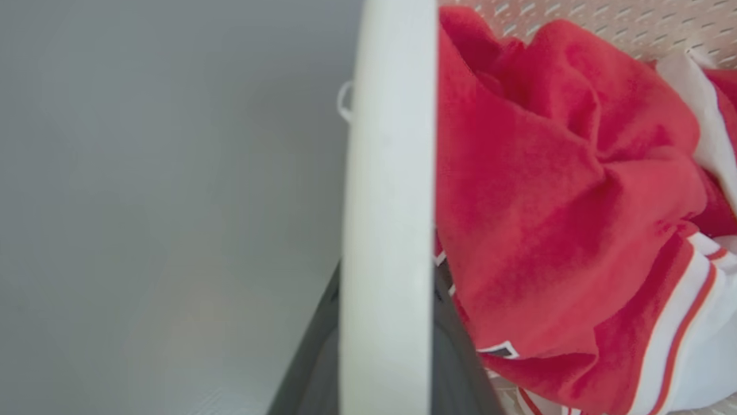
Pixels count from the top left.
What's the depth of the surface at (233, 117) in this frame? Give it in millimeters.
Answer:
about 191 millimeters
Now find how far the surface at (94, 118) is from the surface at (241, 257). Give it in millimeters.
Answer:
about 92 millimeters
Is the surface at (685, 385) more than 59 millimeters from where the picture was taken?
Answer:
yes
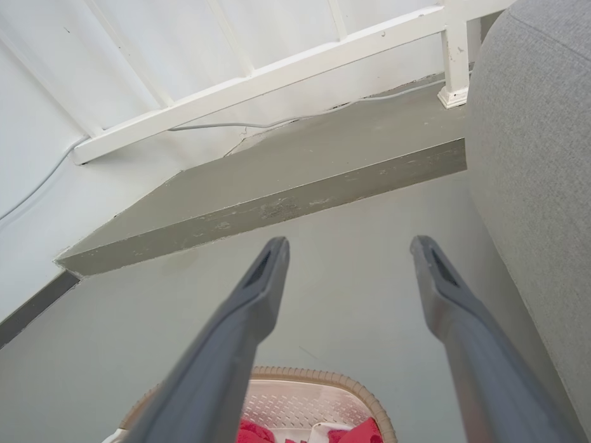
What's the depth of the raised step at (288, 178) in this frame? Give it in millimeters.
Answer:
about 658 millimeters
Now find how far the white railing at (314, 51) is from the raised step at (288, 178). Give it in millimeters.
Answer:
about 248 millimeters
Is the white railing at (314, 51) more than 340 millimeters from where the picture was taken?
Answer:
yes
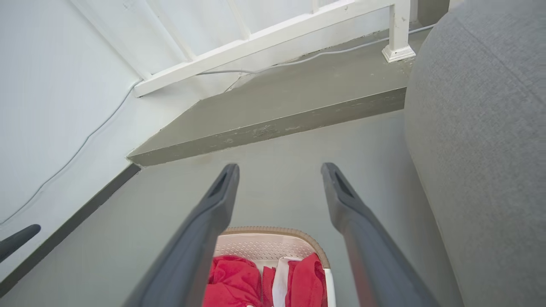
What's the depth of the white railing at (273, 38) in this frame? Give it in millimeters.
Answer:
about 561 millimeters
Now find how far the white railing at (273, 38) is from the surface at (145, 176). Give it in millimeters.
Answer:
about 705 millimeters
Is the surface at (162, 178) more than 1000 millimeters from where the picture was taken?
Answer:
no
